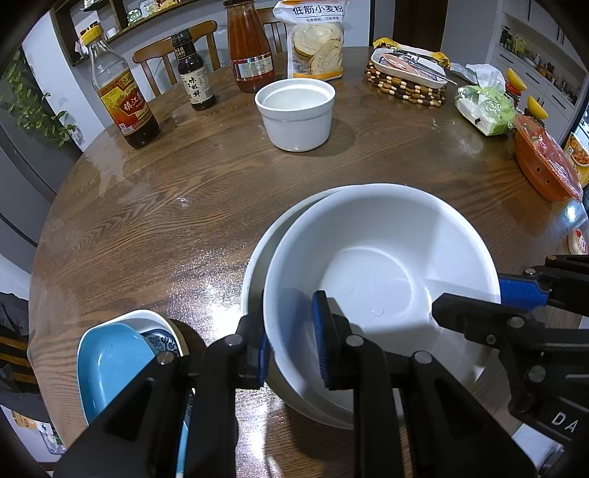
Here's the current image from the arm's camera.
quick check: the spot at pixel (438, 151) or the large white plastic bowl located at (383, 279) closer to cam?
the large white plastic bowl located at (383, 279)
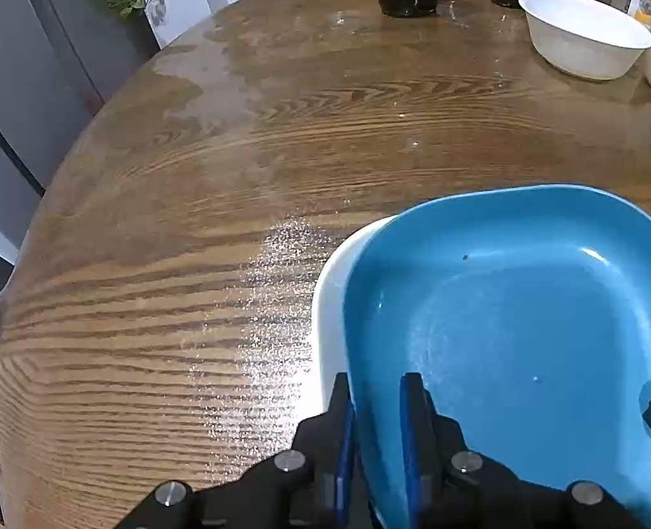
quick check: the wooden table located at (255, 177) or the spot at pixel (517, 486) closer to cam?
the spot at pixel (517, 486)
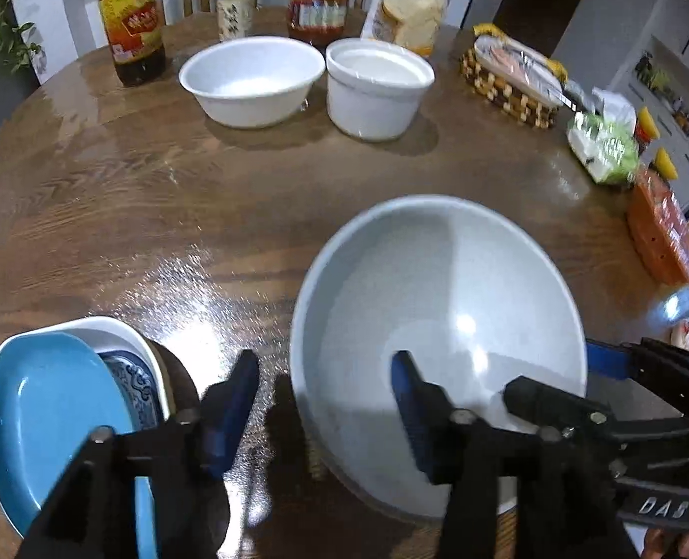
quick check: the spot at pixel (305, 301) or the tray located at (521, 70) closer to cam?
the spot at pixel (305, 301)
